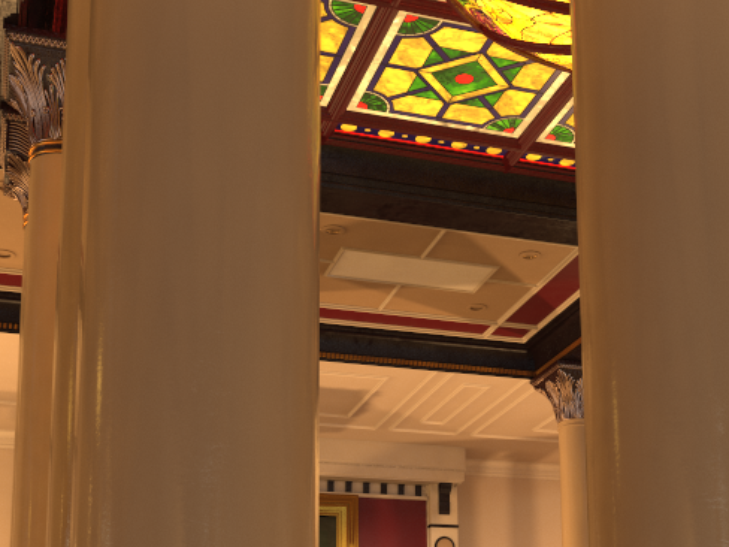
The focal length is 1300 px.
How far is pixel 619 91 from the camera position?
7.54 ft

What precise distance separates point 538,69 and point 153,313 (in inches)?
249

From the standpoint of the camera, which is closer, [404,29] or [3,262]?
[404,29]

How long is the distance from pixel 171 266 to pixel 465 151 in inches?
279

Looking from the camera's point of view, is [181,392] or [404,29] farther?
[404,29]

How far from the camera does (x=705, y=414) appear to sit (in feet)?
6.66

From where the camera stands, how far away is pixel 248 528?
1764mm

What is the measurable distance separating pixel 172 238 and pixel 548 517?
15.7m

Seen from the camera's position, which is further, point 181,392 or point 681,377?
point 681,377

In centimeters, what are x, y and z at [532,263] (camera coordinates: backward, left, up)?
(-1063, -134, 8)

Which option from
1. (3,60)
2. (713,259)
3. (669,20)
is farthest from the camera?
(3,60)

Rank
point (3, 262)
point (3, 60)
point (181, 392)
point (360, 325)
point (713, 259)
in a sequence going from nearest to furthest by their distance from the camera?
point (181, 392) → point (713, 259) → point (3, 60) → point (3, 262) → point (360, 325)

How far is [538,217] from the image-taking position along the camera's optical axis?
910cm

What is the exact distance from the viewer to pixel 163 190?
75.9 inches

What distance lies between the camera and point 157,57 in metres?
2.01

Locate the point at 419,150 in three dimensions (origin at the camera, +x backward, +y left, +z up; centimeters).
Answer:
(-881, -35, 78)

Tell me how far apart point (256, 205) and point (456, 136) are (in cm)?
674

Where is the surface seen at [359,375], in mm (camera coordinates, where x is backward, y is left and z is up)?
(-13639, 52, -1054)

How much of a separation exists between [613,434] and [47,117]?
5.53m

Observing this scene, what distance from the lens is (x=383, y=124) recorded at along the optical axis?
27.8 ft

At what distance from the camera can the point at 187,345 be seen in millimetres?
1838

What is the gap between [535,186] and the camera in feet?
29.8

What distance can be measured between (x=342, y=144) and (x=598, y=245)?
21.4 feet
